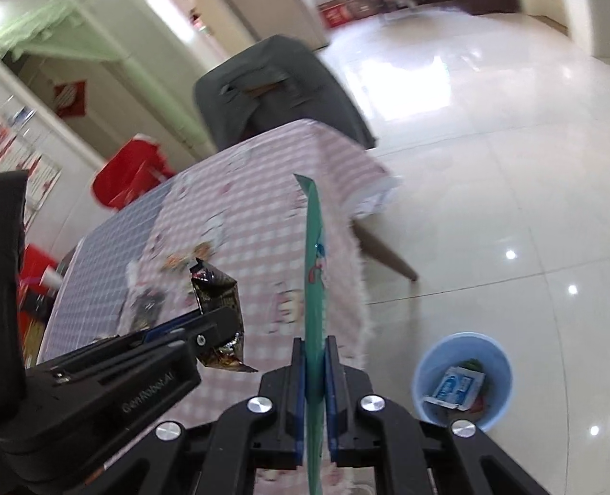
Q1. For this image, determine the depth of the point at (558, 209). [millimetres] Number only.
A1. 823

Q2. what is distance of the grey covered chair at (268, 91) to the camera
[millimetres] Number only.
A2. 1003

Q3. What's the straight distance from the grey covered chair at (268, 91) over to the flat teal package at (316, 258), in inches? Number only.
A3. 42.6

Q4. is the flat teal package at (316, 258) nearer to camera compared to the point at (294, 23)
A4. Yes.

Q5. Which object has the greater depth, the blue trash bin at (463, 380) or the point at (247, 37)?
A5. point at (247, 37)

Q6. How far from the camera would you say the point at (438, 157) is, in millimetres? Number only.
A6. 1254

